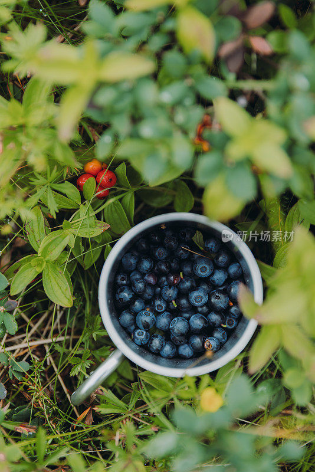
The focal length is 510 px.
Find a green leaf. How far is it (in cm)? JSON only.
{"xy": [195, 32], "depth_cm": 18.5}
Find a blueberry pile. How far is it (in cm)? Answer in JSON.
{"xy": [177, 293], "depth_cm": 28.0}
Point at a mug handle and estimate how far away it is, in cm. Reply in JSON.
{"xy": [97, 377], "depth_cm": 25.0}
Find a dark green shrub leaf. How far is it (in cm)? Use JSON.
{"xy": [56, 285], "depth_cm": 26.4}
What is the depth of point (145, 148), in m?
0.194
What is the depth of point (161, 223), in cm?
27.3
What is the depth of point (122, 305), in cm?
27.7
